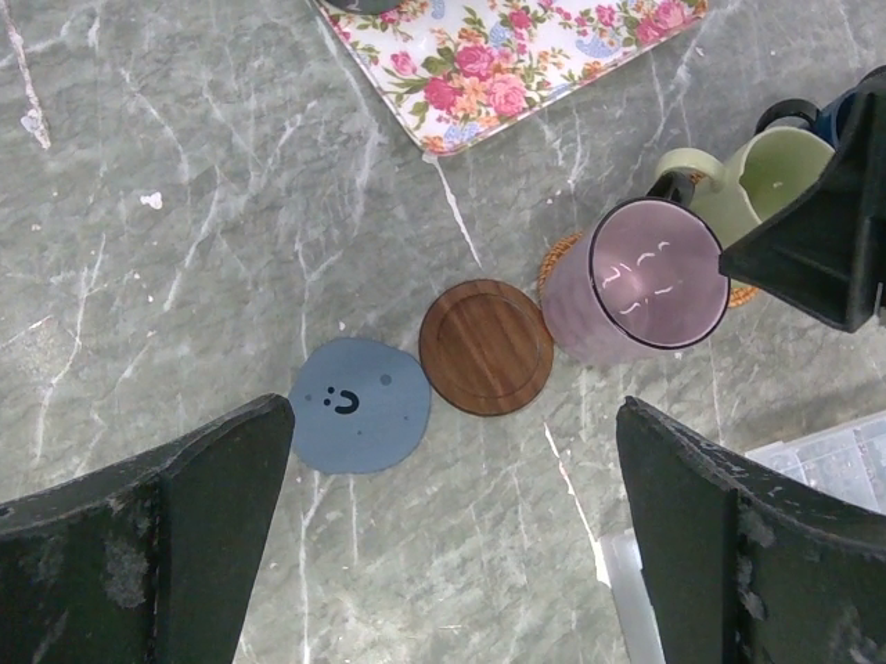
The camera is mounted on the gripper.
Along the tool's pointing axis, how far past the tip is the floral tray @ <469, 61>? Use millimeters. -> 349
